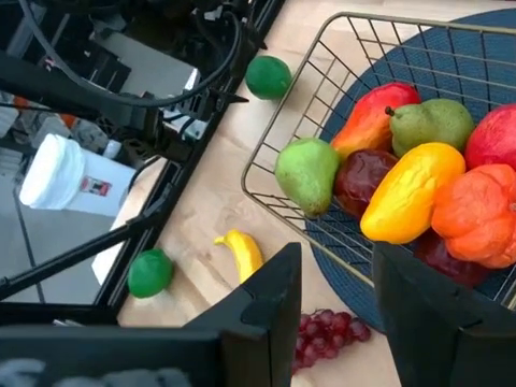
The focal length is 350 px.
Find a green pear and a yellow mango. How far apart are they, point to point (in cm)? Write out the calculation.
Green pear: pixel (309, 171), depth ≈ 36.2 cm
Yellow mango: pixel (409, 194), depth ≈ 28.5 cm
Difference across the image ≈ 8.4 cm
Depth difference = 36.2 − 28.5 = 7.7 cm
Straight-line distance = √(difference across the image² + depth difference²) = √(8.4² + 7.7²) = 11.4 cm
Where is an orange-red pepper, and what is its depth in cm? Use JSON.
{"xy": [491, 215], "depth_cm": 23.5}
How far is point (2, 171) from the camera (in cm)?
216.4
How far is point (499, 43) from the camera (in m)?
0.379
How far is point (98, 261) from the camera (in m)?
0.779
